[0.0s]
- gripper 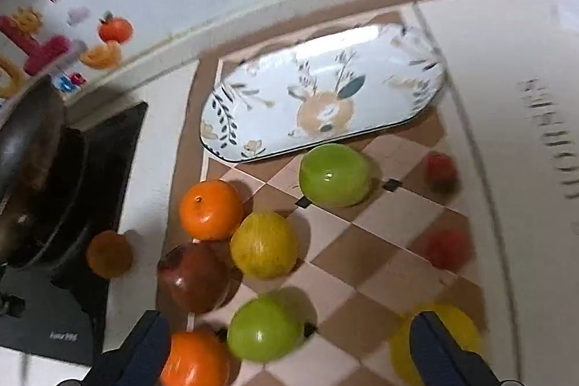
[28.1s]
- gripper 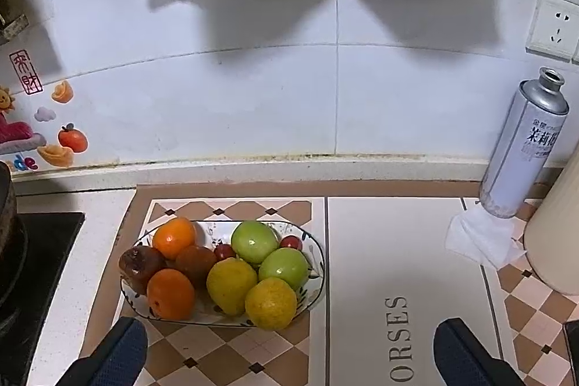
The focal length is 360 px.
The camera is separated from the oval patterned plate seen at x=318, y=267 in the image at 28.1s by 45.8 cm.
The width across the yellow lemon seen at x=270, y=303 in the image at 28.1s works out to 5.7 cm.
